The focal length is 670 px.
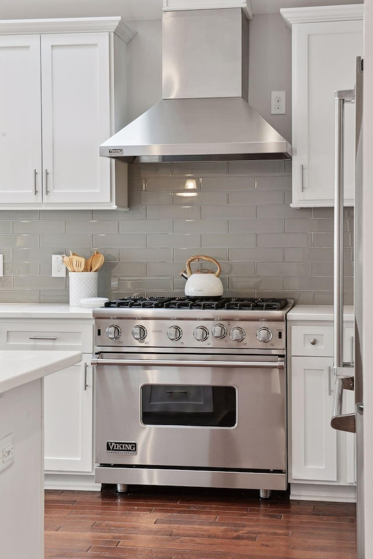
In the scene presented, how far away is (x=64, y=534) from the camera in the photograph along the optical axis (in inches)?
115

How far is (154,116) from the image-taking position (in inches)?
143

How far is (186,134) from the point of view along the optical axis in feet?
11.5

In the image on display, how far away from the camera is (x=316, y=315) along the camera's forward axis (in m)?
3.25

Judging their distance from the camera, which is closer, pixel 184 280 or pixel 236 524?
pixel 236 524

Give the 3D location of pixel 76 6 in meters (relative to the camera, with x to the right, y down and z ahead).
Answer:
(-0.64, -1.58, 3.85)

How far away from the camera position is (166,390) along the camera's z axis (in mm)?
3379

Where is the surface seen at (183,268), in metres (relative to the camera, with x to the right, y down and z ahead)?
(-0.02, -0.06, 3.98)

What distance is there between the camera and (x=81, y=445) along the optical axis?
11.3 ft

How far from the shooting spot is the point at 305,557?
269 centimetres

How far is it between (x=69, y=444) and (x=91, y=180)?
1.44 metres

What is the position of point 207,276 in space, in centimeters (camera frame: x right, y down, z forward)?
(12, -1, 364)

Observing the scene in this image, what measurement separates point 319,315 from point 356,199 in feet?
6.67

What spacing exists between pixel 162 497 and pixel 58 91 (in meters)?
2.27

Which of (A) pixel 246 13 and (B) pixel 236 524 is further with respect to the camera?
(A) pixel 246 13

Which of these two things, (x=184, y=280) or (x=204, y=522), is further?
(x=184, y=280)

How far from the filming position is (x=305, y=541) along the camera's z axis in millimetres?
2844

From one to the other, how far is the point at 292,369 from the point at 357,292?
2.09 meters

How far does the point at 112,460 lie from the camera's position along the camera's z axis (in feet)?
11.1

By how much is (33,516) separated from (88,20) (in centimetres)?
271

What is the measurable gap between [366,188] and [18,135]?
123 inches
